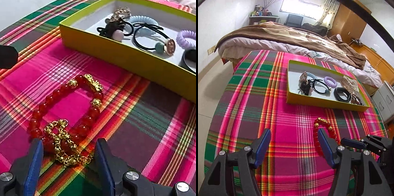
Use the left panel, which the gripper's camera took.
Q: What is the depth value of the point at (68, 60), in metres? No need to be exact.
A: Approximately 0.20 metres
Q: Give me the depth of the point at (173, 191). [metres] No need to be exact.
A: Approximately 0.07 metres
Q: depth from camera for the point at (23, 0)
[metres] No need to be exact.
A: Approximately 1.18 metres
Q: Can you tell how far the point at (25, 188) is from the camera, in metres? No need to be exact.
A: Approximately 0.07 metres
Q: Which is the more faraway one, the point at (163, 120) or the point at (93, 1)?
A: The point at (93, 1)
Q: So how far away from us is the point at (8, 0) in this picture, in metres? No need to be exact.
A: Approximately 1.07 metres
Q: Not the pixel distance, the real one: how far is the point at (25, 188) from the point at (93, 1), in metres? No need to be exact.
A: Approximately 0.37 metres
